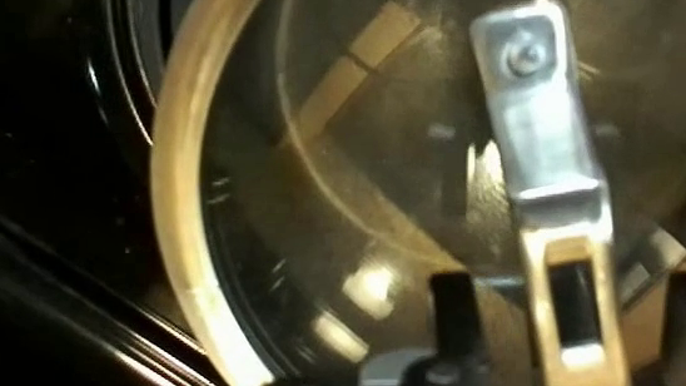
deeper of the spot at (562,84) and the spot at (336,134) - the spot at (336,134)
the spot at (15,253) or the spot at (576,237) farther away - the spot at (15,253)
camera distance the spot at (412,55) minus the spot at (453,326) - 0.158 m
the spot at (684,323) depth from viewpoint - 0.158 m
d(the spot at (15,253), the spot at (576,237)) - 0.265 m
